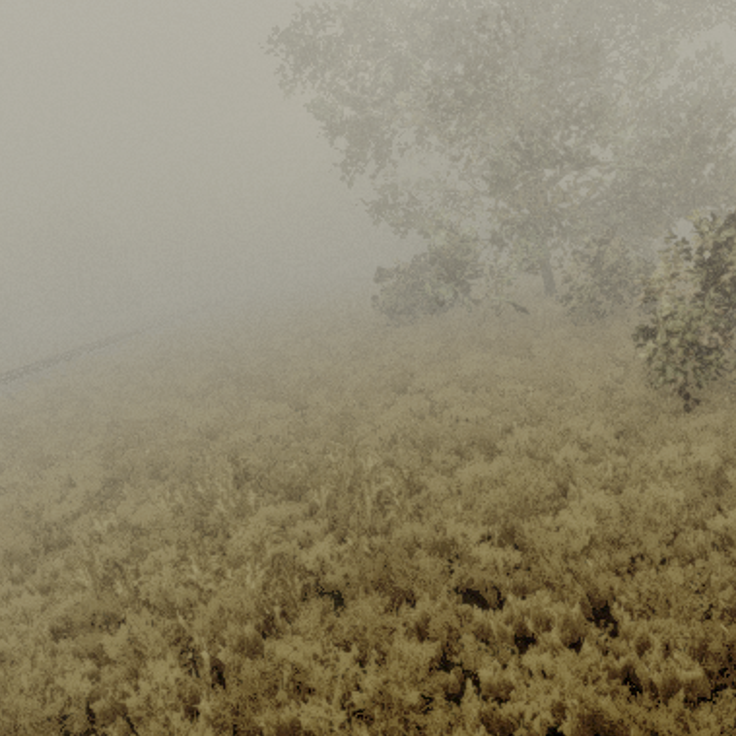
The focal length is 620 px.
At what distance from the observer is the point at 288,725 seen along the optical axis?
4928 mm

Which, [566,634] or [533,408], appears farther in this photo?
[533,408]

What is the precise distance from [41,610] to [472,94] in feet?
54.3

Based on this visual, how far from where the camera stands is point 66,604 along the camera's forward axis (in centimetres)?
742

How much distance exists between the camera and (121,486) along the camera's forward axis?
39.8ft

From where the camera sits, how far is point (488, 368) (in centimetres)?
1490

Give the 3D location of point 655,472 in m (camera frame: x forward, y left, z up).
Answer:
(7.43, -3.62, -1.34)

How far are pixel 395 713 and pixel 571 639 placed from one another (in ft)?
5.96

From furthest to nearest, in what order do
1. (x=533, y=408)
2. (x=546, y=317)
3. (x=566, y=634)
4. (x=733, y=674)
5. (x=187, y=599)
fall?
(x=546, y=317) → (x=533, y=408) → (x=187, y=599) → (x=566, y=634) → (x=733, y=674)

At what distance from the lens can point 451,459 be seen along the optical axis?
931cm

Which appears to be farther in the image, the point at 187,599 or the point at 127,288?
the point at 127,288

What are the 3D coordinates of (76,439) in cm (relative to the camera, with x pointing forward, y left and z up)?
(1681, 753, -198)

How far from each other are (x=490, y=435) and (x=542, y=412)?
4.75ft

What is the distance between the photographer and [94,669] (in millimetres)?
6291

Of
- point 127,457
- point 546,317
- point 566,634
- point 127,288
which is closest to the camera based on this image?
point 566,634

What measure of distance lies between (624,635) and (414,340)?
16.7 meters

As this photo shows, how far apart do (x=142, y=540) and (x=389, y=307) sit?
59.6ft

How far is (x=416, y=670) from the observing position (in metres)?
5.19

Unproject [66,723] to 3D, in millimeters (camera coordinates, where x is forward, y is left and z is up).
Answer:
(5523, 2686, -3212)

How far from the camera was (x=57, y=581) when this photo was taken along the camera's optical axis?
8410 mm

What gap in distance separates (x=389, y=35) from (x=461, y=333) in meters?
12.5

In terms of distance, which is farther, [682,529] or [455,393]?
[455,393]
